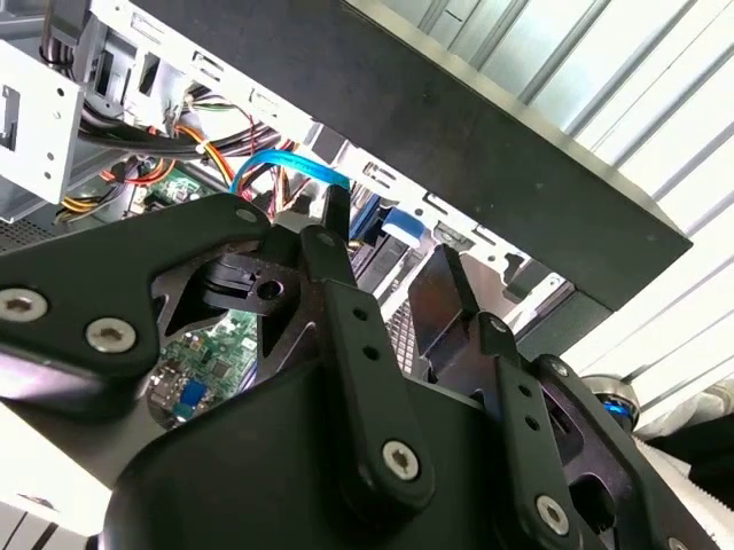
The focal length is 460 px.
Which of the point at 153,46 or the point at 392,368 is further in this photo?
the point at 153,46

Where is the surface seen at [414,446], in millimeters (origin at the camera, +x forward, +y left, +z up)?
(67, -7, -26)

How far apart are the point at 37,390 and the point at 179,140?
0.876 ft

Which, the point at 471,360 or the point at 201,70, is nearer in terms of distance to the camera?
the point at 471,360

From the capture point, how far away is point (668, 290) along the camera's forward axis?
0.36 m

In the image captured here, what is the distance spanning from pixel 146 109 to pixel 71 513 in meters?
0.28

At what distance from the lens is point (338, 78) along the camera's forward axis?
0.15 m

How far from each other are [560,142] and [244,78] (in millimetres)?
113

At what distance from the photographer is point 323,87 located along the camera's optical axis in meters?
0.15

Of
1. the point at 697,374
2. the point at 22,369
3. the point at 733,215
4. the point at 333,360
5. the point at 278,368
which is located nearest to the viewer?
the point at 22,369

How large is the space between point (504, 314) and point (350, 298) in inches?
4.85

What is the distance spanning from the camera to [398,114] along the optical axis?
14.9 cm

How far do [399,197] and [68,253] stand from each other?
119 millimetres

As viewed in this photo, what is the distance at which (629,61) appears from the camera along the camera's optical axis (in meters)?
0.28

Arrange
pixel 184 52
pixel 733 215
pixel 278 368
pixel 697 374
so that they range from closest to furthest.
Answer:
1. pixel 278 368
2. pixel 184 52
3. pixel 733 215
4. pixel 697 374

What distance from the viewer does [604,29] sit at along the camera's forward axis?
276 mm

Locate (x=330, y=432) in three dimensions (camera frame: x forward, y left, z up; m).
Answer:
(0.071, 0.005, -0.025)

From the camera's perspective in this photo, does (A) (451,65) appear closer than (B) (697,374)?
Yes

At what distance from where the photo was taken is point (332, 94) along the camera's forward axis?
0.15 metres

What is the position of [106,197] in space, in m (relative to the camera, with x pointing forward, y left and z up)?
(0.369, 0.213, 0.062)

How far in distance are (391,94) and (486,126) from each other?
33mm

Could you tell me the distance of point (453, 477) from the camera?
0.07 meters

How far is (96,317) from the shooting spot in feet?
0.21
